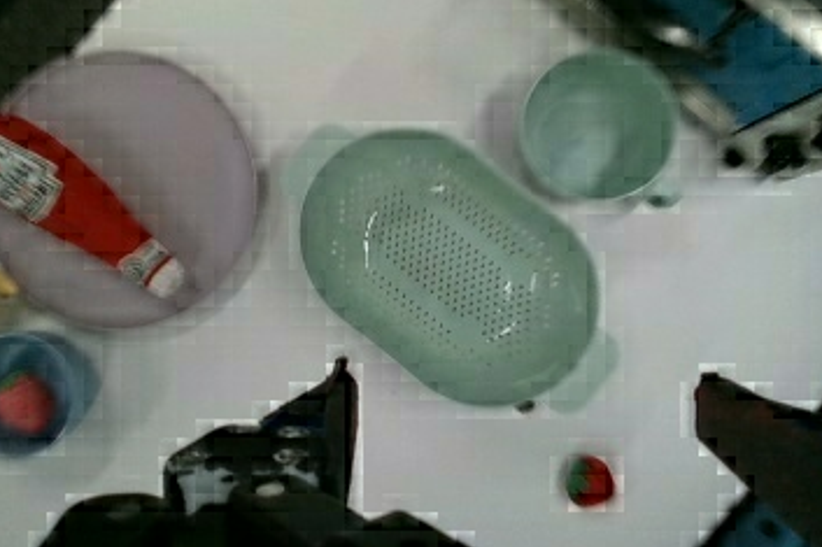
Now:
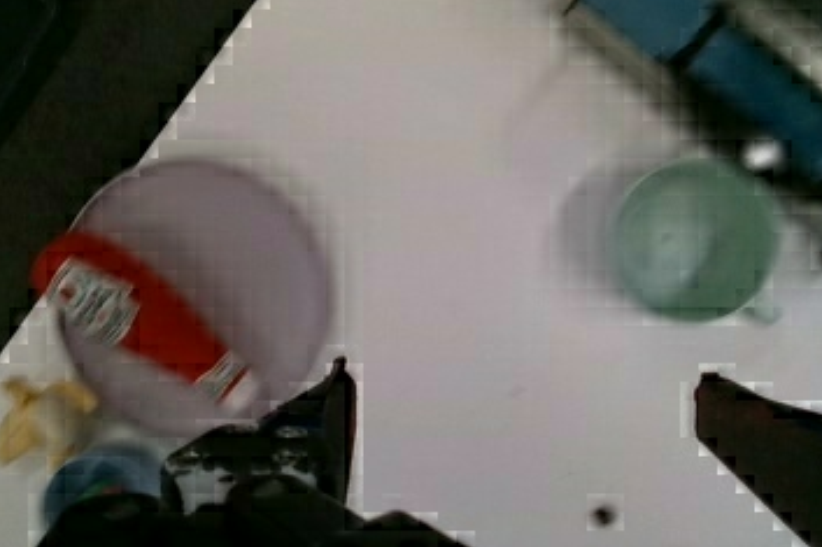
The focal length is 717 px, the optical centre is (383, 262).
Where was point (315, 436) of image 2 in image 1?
on the gripper
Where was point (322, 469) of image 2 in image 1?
on the gripper
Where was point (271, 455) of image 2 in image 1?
on the gripper
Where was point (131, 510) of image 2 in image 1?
on the gripper
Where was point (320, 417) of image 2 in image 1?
on the gripper
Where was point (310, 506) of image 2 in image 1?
on the gripper
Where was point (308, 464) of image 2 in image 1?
on the gripper
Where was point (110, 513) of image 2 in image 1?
on the gripper
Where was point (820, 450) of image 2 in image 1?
on the gripper
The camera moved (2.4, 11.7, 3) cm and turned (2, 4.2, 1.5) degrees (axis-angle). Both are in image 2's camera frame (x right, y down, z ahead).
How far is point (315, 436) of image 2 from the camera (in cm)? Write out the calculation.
In image 1: it moves with the camera, so can't triangulate
Depth by eye ≈ 12.2 cm
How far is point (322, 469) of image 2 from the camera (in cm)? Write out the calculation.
In image 1: it moves with the camera, so can't triangulate
Depth by eye ≈ 11.3 cm
